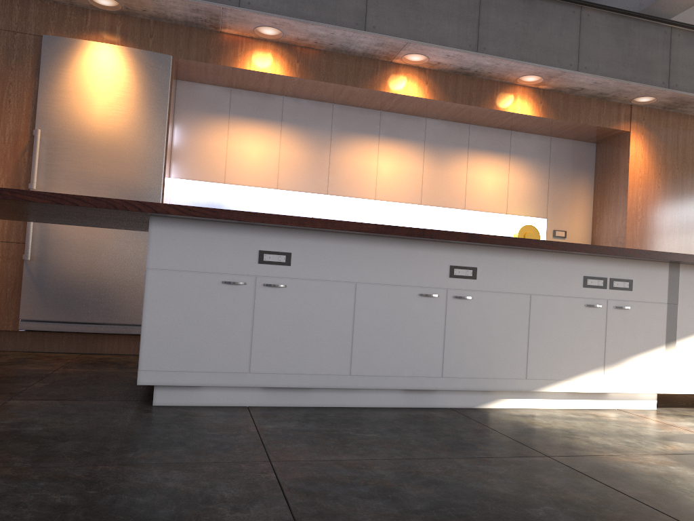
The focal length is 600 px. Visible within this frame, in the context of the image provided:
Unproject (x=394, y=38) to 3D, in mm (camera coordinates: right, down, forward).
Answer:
(175, -1932, 4933)

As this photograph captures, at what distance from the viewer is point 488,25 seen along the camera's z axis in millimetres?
5181

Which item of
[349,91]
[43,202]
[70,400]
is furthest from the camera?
[349,91]

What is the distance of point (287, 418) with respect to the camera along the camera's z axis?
2806 mm

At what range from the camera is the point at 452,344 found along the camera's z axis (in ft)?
10.8

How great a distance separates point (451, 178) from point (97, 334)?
3.62 meters

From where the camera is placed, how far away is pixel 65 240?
15.1 feet

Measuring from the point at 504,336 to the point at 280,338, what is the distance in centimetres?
126

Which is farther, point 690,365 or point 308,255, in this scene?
point 690,365

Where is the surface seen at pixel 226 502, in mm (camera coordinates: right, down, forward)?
(-407, 635, 1668)

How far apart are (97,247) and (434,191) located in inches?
126

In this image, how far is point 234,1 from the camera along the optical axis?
458cm

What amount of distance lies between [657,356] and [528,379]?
2.91 feet

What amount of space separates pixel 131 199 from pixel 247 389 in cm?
244

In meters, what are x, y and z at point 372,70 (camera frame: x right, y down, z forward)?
(0.00, -1.82, 5.40)

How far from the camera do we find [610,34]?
553 centimetres

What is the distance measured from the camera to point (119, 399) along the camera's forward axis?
2990 millimetres

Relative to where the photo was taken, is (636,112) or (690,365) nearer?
(690,365)

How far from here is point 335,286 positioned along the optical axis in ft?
10.2

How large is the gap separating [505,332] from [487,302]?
0.20 meters

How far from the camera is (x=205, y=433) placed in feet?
7.94

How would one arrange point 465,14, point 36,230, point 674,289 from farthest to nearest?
1. point 465,14
2. point 36,230
3. point 674,289

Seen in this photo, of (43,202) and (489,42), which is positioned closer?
(43,202)
